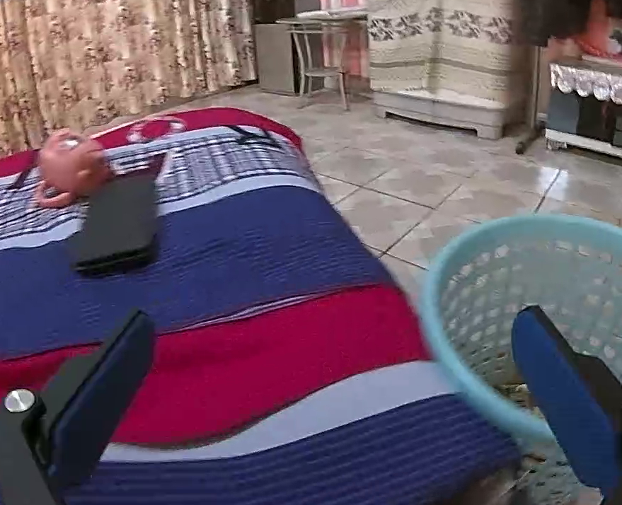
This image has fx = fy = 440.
Find the distance between point (141,447) and the camera. About 0.21 meters.
please estimate depth for point (233,168) About 0.48 meters.
For this photo, is point (139,337) or point (379,165) closer to the camera? Point (139,337).
Distance of point (332,22) from camera < 1 meter? Reply YES or NO. NO.
How far does point (245,69) lie from the point of view of this shot? About 2.96 meters.
